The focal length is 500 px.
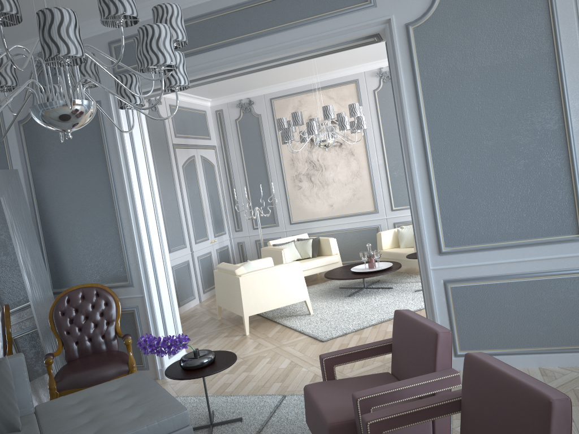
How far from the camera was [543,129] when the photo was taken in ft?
9.47

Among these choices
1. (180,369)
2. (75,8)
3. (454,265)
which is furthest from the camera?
(75,8)

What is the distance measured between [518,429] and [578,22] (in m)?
2.32

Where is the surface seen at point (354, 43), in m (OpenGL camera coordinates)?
(0.44, 1.10, -3.35)

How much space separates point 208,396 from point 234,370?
0.45 metres

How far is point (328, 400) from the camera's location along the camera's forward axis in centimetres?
220

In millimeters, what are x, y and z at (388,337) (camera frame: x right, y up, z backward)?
(788, -1028, -3982)

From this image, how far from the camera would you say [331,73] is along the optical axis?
685cm

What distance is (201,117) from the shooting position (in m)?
7.18

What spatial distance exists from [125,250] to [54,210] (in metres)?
0.72

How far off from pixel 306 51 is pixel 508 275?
1.91 meters

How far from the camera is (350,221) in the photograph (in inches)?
276

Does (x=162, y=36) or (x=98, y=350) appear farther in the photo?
(x=98, y=350)

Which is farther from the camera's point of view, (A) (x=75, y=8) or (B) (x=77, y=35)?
(A) (x=75, y=8)

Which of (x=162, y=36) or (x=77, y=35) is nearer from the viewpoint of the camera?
(x=77, y=35)

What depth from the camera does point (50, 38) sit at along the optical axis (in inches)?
55.7

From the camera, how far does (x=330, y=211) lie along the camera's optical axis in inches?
279

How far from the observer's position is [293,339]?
4.33 m

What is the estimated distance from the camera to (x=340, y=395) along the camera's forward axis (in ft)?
7.39

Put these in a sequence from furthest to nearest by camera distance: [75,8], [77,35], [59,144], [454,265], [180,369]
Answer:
[59,144], [75,8], [454,265], [180,369], [77,35]

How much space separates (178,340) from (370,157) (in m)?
4.58

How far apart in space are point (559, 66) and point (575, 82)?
4.9 inches

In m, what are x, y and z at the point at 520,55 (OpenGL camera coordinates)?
(1.33, 0.88, -2.89)
